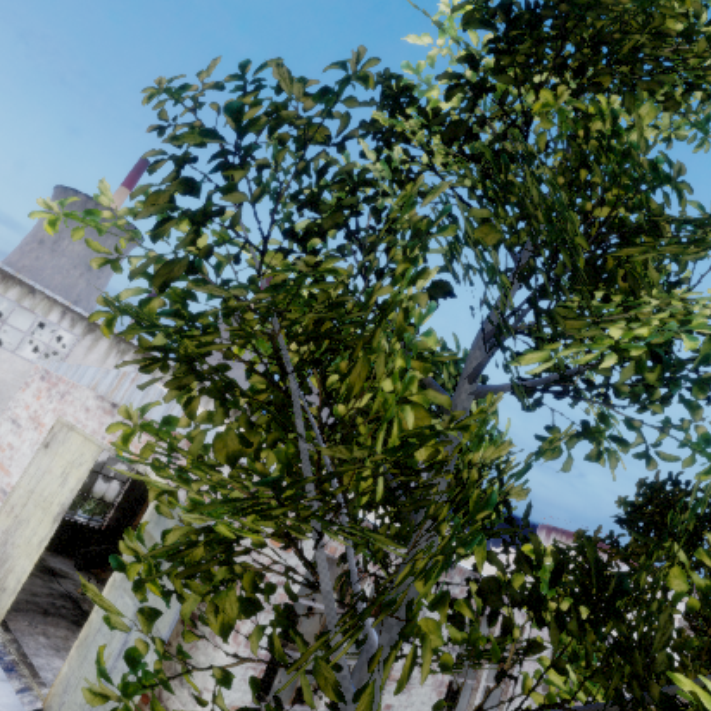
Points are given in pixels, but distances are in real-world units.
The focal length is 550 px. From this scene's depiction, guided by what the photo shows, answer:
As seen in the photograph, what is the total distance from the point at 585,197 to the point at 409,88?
82.4 inches

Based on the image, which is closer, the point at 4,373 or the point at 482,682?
the point at 482,682

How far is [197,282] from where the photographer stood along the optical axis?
3.44m

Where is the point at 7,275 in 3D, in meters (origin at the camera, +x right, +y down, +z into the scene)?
(-15.84, -3.79, 24.91)

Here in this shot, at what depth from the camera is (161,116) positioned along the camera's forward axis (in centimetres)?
313

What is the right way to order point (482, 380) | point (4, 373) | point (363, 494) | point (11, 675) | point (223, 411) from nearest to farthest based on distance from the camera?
point (363, 494) < point (223, 411) < point (482, 380) < point (11, 675) < point (4, 373)

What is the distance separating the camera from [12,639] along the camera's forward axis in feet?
40.0

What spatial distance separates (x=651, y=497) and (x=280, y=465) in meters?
10.3

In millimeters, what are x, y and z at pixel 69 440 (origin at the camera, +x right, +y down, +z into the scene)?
(-7101, 2011, 14200)

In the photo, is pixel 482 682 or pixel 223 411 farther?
pixel 482 682

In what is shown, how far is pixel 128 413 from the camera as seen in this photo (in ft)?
11.9

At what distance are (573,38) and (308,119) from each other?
10.4 ft

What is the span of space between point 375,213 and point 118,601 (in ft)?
29.0

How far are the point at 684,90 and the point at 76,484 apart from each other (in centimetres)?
1364

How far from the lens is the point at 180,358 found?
98.2 inches

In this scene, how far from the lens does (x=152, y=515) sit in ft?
36.1

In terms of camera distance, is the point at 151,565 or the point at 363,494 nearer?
the point at 363,494

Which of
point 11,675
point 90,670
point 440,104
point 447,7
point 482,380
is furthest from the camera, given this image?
point 11,675

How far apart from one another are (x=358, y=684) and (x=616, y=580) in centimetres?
201

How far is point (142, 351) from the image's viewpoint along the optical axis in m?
2.33

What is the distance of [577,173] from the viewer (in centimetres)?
434

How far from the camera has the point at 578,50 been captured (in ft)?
13.7

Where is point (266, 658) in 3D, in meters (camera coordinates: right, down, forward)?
(-1.36, 4.54, 9.23)
